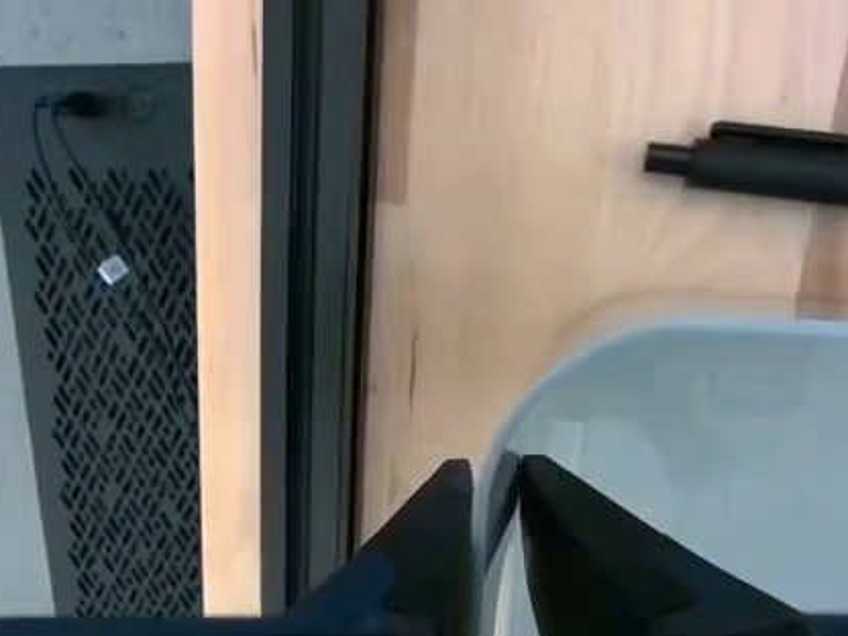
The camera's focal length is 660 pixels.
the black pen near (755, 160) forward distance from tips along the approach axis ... 4.1 centimetres
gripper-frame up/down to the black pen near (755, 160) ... 5.0 centimetres up
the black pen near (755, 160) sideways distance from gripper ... 5.4 centimetres to the right
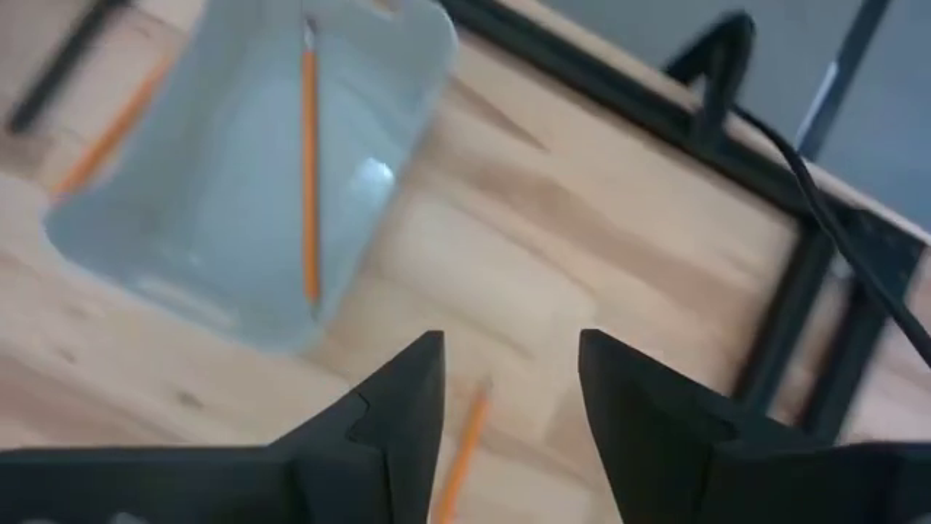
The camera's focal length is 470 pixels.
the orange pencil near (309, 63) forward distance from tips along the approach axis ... 23.6 centimetres
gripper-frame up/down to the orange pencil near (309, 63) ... 7.1 centimetres up
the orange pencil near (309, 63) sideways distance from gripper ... 11.3 centimetres to the left
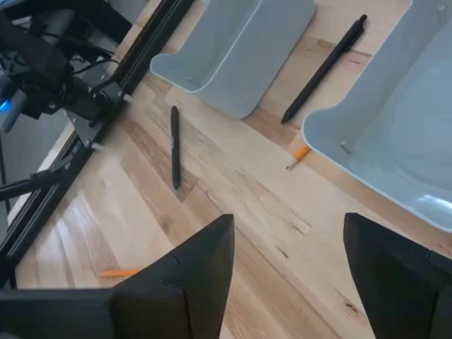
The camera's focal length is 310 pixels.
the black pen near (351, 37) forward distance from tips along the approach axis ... 26.1 centimetres
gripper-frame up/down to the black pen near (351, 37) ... 7.6 centimetres up
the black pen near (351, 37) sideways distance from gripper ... 8.7 centimetres to the right
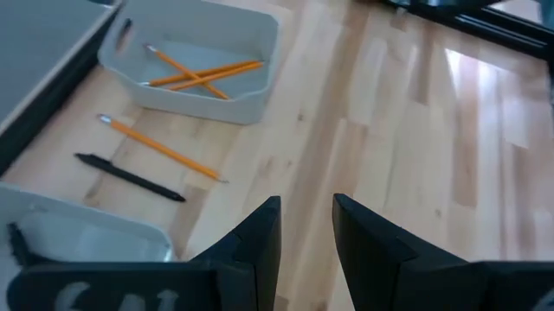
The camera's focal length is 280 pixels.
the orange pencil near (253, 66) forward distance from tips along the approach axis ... 34.6 centimetres
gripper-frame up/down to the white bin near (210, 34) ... 8.6 centimetres up
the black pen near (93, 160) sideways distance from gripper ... 23.6 centimetres to the left
